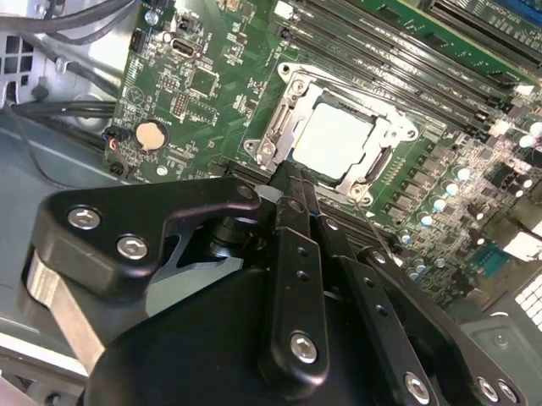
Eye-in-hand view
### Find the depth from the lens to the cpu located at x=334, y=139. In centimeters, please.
About 22.2 cm.

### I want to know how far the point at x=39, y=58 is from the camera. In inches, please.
About 9.1 in.

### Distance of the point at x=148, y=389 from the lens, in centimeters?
About 5.1 cm.

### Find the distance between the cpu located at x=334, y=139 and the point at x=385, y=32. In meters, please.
About 0.069 m.

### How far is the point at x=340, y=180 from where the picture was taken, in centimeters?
About 23.9 cm.

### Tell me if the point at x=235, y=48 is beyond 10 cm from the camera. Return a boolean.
True

